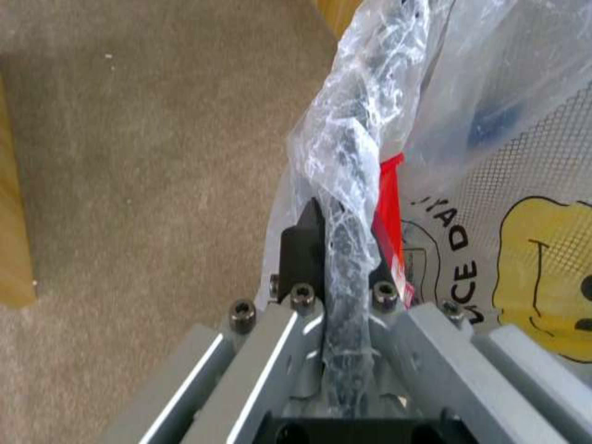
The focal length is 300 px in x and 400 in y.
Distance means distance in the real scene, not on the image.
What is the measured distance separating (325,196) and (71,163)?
0.564 meters

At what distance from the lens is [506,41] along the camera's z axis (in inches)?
6.94

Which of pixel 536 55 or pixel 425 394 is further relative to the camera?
pixel 536 55

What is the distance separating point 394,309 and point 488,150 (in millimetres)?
178

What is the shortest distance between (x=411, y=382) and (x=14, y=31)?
2.748 feet

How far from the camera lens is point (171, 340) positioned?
44.0 cm

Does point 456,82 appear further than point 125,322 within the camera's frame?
No

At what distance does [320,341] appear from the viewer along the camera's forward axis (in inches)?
4.01

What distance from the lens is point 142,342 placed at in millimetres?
433

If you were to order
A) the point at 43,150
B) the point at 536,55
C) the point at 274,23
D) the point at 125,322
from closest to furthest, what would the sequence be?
1. the point at 536,55
2. the point at 125,322
3. the point at 43,150
4. the point at 274,23

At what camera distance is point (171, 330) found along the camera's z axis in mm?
445

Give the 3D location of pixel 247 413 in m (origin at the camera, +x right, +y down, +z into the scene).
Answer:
(-0.010, 0.031, 0.066)

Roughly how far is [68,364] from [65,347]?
19 mm

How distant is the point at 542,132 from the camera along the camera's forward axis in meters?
0.198

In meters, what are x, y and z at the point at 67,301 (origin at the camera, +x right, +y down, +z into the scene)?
(-0.331, 0.085, 0.434)

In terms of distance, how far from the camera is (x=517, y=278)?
234 mm

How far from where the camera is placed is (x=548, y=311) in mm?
219

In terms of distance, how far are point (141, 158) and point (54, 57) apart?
0.257m

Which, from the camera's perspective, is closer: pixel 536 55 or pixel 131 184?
pixel 536 55

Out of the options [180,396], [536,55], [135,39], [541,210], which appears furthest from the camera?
[135,39]

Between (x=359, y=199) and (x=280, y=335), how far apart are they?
0.158 ft

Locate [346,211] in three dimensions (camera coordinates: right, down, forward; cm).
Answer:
(1.9, -0.3, 10.9)

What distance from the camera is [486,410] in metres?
0.063
